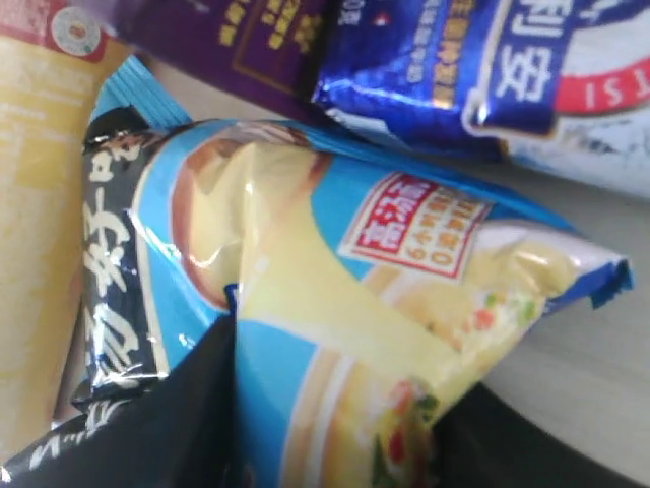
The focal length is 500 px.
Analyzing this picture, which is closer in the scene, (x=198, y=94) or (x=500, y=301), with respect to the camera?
(x=500, y=301)

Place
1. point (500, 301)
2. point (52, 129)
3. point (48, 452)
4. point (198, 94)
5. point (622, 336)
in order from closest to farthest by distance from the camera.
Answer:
point (500, 301) → point (622, 336) → point (48, 452) → point (52, 129) → point (198, 94)

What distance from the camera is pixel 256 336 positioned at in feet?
0.273

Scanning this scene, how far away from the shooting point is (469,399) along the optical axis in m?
0.083

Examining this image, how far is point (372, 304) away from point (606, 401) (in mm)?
58

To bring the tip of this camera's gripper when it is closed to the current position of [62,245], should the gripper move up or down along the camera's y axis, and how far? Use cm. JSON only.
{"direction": "up", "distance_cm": 2.5}

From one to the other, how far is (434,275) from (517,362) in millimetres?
45

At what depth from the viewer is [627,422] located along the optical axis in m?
0.099

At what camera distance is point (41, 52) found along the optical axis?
13.9 centimetres

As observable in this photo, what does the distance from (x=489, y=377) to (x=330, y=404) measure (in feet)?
0.170

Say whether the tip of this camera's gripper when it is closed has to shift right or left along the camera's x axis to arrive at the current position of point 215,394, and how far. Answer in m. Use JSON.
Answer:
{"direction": "left", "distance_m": 0.018}

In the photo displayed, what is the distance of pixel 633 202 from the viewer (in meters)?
0.099

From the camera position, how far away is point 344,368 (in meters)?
0.076

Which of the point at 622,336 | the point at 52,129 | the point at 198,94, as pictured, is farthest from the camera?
the point at 198,94

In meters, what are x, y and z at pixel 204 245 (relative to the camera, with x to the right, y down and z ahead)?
(-0.023, 0.004, 0.099)

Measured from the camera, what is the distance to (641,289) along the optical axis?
0.320 feet

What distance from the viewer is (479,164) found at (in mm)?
116

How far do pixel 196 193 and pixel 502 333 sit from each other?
0.062 m

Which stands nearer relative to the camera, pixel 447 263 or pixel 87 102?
pixel 447 263

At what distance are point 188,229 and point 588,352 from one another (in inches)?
3.32

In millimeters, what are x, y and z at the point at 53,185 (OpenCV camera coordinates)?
(-81, -11, 152)

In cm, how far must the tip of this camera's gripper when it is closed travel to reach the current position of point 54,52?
11.1

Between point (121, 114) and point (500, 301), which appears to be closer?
point (500, 301)

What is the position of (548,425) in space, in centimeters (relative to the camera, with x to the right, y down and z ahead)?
(4.7, 4.2, 10.6)

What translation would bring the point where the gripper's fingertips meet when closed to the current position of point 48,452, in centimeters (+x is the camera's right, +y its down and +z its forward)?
(-6.5, 2.3, 0.0)

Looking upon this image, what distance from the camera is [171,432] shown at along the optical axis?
2.81 inches
